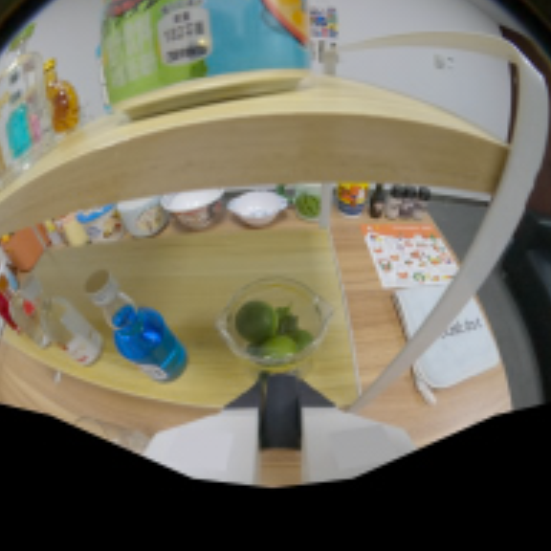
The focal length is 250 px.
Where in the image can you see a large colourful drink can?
(210, 4)

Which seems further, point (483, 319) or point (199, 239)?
point (483, 319)

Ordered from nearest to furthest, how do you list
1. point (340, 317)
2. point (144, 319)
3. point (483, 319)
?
point (144, 319) → point (340, 317) → point (483, 319)

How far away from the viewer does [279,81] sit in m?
0.040

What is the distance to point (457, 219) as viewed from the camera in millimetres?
1768

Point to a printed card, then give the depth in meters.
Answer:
(411, 253), 0.472 meters

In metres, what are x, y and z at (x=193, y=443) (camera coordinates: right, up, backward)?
(-0.027, -0.057, -0.067)

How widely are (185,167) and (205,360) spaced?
0.174 m

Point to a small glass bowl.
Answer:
(274, 325)

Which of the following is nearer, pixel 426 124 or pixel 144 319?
pixel 426 124

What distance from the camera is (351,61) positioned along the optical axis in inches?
46.66

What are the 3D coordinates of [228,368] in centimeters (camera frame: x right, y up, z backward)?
(-3.5, -7.1, -17.8)

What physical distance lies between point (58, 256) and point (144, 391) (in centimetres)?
30.3

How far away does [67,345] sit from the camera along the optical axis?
14.4 cm

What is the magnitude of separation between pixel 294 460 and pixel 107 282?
28.5 cm

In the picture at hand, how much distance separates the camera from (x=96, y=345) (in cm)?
17.6

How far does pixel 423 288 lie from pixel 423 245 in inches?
6.08

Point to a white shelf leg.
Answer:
(489, 213)

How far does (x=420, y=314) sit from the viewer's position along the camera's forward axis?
0.351 m

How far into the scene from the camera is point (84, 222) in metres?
0.469

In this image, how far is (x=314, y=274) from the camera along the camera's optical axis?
23.7cm

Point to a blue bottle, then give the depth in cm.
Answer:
[144, 345], 13.4 cm
